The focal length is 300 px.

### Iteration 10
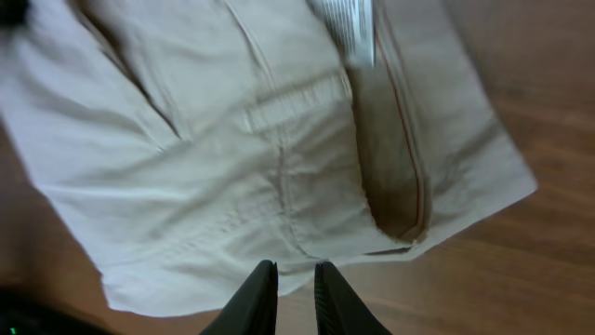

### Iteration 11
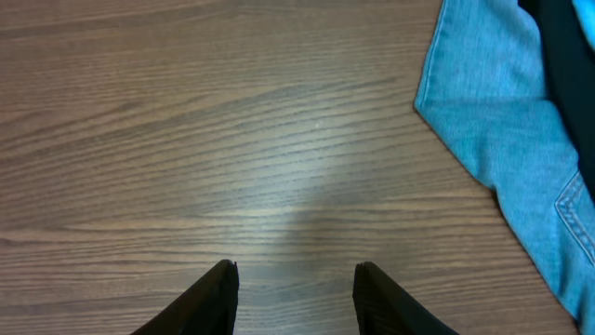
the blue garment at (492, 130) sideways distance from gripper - 7.1 inches to the right.
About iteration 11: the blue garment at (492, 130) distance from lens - 10.8 inches.
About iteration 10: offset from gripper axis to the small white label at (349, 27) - 1.2 inches to the right, 2.8 inches up.
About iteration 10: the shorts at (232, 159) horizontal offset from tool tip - 1.8 inches to the left.
